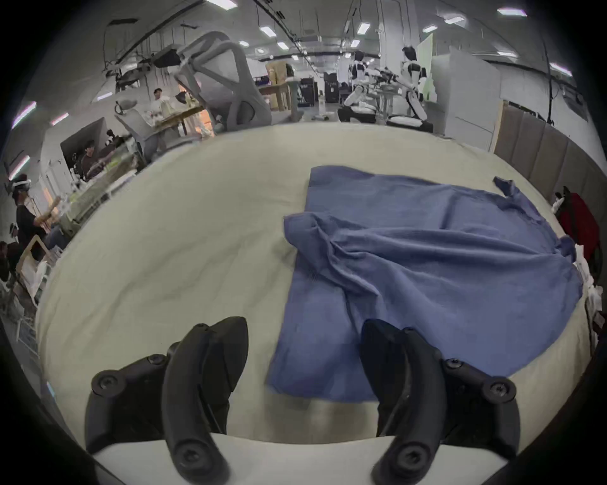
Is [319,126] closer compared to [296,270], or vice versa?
[296,270]

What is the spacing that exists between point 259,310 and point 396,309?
4.85 inches

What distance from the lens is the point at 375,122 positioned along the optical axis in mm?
2714

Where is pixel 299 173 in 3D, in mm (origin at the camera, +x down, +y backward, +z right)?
(-122, -302, -8)

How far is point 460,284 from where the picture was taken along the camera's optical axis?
14.9 centimetres

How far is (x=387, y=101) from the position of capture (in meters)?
2.580

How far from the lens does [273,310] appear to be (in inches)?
5.26

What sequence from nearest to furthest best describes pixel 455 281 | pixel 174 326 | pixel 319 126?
pixel 174 326 → pixel 455 281 → pixel 319 126

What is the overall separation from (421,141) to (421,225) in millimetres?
539

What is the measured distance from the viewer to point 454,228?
182mm

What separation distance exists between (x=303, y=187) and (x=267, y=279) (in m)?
0.166

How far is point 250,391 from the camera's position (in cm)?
9.0

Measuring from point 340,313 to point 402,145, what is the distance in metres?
0.532

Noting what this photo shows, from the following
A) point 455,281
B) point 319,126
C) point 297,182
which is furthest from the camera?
point 319,126

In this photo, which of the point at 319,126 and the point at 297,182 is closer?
the point at 297,182

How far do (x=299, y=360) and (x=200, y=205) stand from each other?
0.879 feet

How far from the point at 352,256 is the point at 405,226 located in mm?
79

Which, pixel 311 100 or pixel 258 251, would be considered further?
pixel 311 100

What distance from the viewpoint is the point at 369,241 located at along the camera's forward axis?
168mm

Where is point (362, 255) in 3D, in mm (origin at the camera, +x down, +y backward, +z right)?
(11, -160, 53)

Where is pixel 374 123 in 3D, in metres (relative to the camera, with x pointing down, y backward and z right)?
(-2.240, -2.729, 1.309)

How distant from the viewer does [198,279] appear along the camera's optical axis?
158mm

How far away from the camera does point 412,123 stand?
1887 millimetres
